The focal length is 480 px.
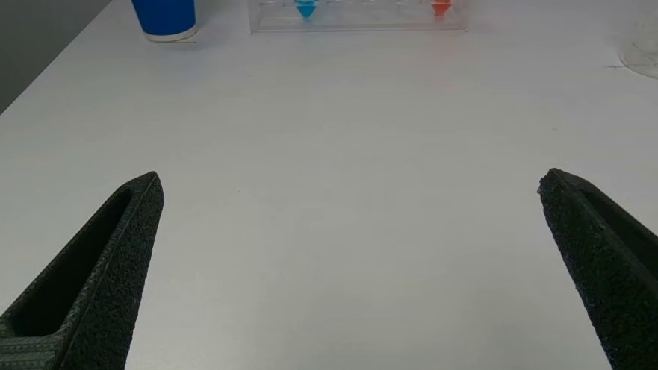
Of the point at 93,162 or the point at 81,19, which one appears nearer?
the point at 93,162

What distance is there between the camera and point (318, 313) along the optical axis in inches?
9.82

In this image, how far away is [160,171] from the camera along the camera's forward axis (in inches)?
13.48

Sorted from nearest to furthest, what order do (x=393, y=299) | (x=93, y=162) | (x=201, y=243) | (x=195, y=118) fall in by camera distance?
(x=393, y=299)
(x=201, y=243)
(x=93, y=162)
(x=195, y=118)

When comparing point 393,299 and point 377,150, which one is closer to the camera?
point 393,299

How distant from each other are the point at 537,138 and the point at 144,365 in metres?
0.312

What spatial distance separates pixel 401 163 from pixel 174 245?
0.165m

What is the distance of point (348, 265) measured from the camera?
0.275m

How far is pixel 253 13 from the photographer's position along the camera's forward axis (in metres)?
0.538

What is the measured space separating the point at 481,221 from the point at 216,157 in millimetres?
192

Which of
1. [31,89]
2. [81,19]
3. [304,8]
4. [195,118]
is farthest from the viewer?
[81,19]

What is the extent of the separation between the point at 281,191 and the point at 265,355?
123mm

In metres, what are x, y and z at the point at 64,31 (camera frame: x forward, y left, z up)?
(0.773, 0.428, 0.248)

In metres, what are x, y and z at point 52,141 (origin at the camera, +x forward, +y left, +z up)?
(0.374, 0.218, 0.034)

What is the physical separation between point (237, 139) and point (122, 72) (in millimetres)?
175

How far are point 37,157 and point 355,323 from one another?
0.903ft

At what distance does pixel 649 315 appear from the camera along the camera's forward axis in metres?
0.078

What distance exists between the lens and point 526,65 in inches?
18.39

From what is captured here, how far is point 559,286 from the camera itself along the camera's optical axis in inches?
10.30

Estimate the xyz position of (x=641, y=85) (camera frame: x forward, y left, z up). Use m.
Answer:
(0.435, -0.278, 0.089)

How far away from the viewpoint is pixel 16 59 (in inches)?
31.93

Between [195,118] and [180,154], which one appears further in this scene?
[195,118]

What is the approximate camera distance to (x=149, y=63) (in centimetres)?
48.0
